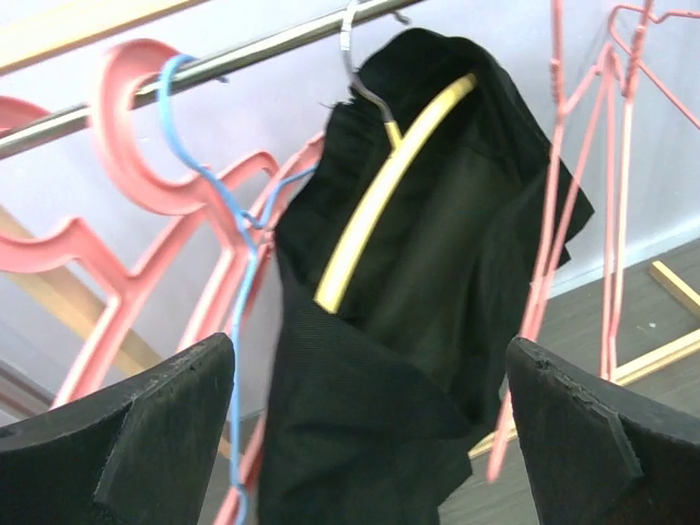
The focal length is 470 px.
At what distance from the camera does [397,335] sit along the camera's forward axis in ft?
0.83

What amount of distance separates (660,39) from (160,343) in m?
0.70

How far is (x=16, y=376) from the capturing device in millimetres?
572

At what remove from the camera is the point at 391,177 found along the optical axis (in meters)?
0.24

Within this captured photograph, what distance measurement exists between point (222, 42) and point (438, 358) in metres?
0.32

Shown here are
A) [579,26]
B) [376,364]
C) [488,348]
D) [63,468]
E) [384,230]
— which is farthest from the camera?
[579,26]

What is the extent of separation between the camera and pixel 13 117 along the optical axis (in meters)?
0.21

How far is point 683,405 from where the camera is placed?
571 mm

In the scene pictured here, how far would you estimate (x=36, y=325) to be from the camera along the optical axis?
546mm

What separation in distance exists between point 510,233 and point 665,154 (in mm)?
528

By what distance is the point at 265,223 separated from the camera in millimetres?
286

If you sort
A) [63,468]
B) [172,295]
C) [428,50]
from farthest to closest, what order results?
[172,295] > [428,50] > [63,468]

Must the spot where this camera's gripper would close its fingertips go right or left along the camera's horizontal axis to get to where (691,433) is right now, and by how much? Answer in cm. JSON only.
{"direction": "right", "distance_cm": 4.5}

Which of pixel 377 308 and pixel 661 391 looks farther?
pixel 661 391

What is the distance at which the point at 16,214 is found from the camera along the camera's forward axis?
45.8 cm

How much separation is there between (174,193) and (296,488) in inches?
6.08

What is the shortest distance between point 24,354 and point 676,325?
0.85 metres

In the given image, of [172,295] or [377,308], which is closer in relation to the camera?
[377,308]

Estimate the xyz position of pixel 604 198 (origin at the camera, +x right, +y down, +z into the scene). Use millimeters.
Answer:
(367, -92, 659)

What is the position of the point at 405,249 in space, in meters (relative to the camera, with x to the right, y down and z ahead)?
(0.032, -0.007, 0.273)

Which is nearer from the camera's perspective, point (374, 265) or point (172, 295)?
point (374, 265)

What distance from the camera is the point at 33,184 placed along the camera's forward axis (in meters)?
0.45

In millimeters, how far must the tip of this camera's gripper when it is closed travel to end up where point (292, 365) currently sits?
78

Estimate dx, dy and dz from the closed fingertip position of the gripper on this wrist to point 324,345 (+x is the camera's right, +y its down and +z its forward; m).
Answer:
(-0.017, 0.018, 0.062)

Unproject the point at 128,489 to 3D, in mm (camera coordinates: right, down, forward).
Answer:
(-38, 39, 83)

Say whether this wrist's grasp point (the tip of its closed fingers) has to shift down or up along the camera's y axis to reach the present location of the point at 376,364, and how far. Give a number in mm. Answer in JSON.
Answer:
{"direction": "down", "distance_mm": 26}

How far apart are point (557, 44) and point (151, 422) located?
0.54 m
